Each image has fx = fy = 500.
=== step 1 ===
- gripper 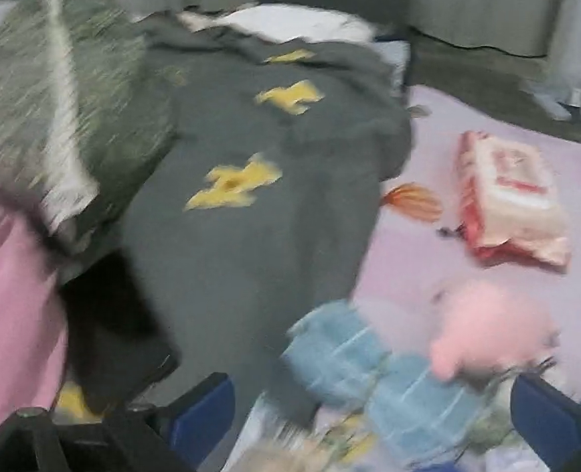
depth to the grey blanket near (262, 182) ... 43.0 centimetres
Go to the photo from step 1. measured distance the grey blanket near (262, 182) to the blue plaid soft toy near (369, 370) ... 18.5 centimetres
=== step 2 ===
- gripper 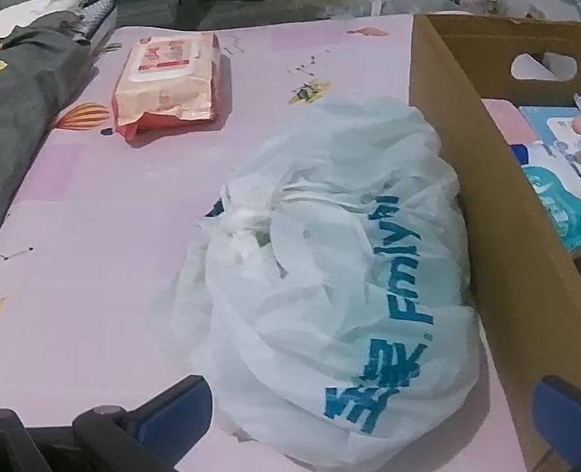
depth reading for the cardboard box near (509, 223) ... 24.9 centimetres
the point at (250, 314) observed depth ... 22.6 centimetres
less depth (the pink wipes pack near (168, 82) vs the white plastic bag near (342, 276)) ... the white plastic bag
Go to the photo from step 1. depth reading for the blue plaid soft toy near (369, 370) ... 33.9 centimetres
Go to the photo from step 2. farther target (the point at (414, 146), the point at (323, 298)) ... the point at (414, 146)
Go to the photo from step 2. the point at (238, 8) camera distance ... 223.4 centimetres
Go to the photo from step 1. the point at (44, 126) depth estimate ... 41.2 centimetres
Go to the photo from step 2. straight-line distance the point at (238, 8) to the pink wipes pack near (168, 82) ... 196.7 centimetres
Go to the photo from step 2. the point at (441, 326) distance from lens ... 21.9 centimetres
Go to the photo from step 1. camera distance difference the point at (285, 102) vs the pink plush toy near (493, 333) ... 22.6 centimetres
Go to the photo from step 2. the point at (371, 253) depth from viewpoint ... 23.9 centimetres
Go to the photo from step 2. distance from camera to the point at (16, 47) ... 61.0 centimetres
